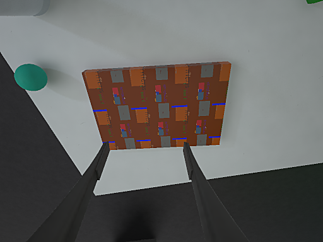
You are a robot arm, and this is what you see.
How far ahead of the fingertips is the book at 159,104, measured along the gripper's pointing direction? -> 11.6 cm
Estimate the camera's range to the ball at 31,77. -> 23.6 cm
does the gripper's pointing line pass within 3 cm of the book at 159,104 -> Yes
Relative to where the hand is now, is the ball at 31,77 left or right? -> Left
